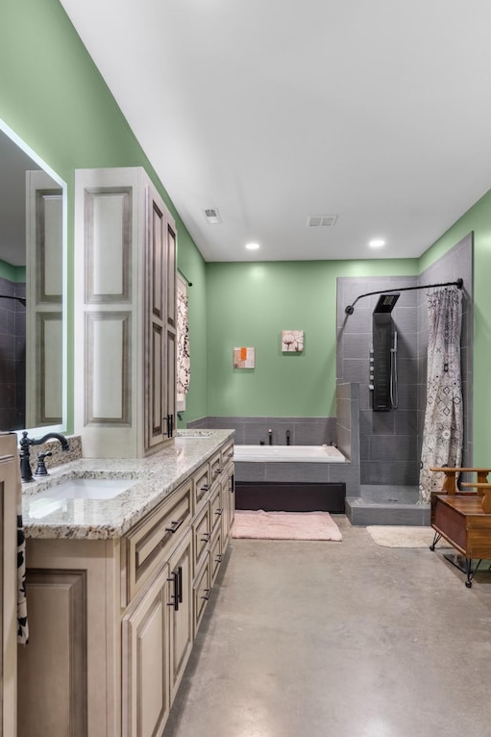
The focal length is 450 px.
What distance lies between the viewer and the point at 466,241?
428cm

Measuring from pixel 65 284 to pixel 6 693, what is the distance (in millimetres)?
1760

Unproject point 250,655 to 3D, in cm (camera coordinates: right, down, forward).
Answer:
(2, 138, 207)

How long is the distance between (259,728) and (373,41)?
3.07 meters

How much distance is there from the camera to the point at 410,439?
5.48 meters

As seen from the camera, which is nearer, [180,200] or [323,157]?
[323,157]

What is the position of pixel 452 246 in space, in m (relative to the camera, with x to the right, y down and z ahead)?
(2.09, -1.22, 4.66)

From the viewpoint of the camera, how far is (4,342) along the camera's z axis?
165cm

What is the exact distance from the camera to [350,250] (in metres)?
5.45

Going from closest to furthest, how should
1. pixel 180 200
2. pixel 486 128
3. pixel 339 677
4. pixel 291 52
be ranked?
pixel 339 677
pixel 291 52
pixel 486 128
pixel 180 200

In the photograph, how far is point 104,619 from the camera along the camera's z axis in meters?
1.02

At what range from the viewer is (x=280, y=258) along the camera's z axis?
18.9 ft

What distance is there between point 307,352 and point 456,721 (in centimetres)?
439

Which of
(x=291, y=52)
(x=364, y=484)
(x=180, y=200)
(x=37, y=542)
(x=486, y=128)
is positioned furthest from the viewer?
(x=364, y=484)

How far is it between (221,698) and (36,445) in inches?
50.7

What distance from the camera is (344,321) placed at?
5.72 m

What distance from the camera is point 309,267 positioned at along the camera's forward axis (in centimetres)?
584

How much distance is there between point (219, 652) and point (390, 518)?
8.46 feet

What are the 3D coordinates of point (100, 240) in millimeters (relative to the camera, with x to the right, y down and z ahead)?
(-740, -647, 2344)

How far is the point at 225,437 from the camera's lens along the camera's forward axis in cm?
318

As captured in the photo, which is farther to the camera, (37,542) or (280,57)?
(280,57)

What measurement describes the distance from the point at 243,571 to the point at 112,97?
10.2 feet
